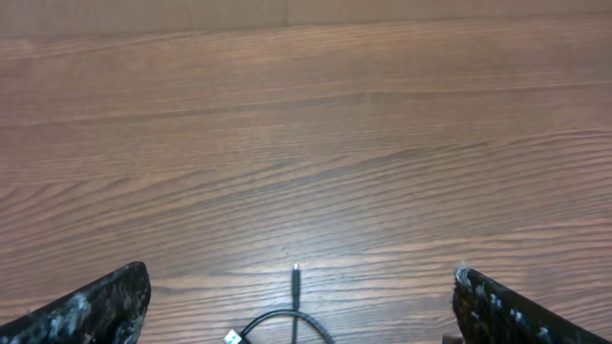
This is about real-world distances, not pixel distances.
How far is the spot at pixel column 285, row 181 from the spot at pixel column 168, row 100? Around 19.6 centimeters
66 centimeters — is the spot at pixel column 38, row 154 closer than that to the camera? Yes
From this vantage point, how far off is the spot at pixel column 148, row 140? Around 37.8 centimeters
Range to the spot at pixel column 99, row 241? Around 31.5 centimeters
